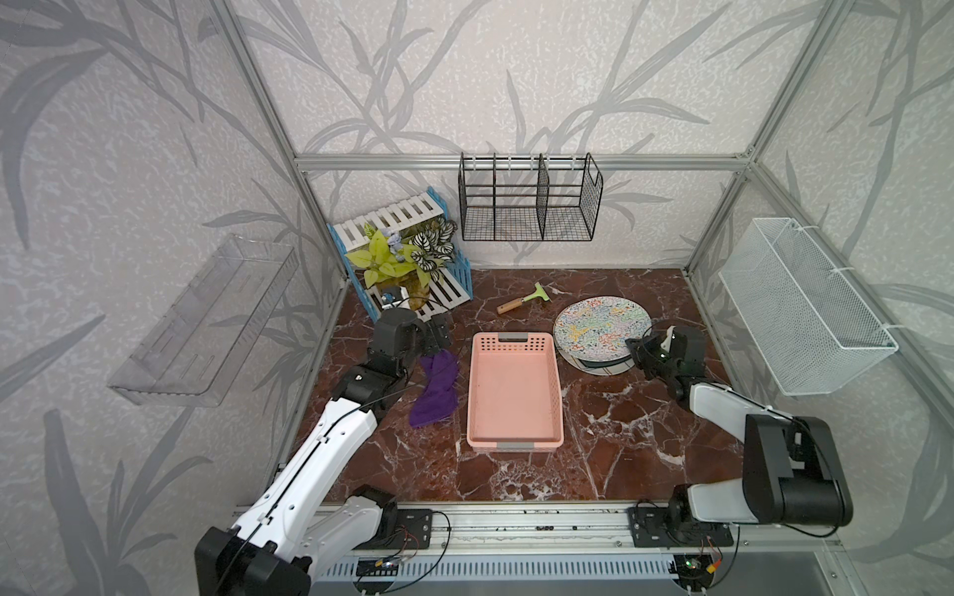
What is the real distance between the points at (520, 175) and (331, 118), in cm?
49.4
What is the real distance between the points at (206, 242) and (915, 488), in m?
1.327
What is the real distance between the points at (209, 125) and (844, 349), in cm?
121.5
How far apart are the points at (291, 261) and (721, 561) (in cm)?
104.1
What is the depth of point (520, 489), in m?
0.801
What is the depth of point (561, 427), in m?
0.809
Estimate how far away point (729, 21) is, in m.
0.752
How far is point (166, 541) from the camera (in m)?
0.622
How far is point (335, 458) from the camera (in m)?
0.463
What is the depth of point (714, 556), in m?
0.721
